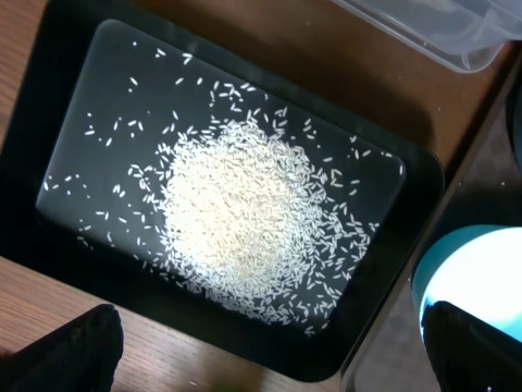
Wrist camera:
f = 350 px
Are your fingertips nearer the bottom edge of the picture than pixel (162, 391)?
No.
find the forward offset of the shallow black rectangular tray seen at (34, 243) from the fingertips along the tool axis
147 mm.
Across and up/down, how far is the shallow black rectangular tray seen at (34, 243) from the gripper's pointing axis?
175 mm left, 73 mm down.
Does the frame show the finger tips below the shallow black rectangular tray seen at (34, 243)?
Yes.
